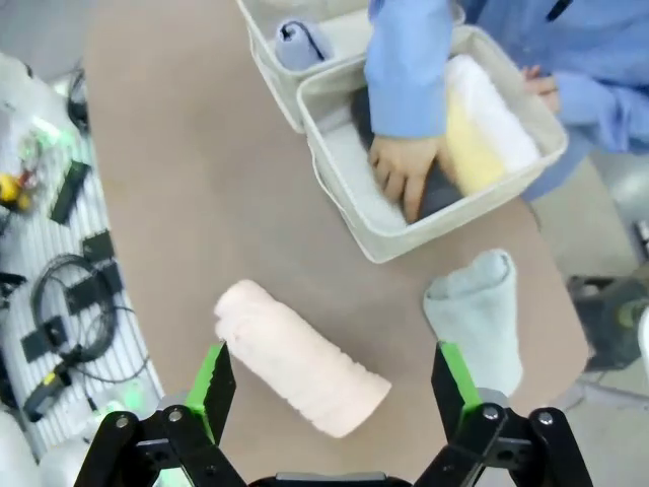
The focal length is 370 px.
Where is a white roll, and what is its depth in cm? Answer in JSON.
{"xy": [330, 388], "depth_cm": 39.6}
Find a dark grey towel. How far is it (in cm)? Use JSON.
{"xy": [440, 193], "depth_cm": 45.6}
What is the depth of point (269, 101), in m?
0.549
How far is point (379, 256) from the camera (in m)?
0.461
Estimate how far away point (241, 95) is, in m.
0.555
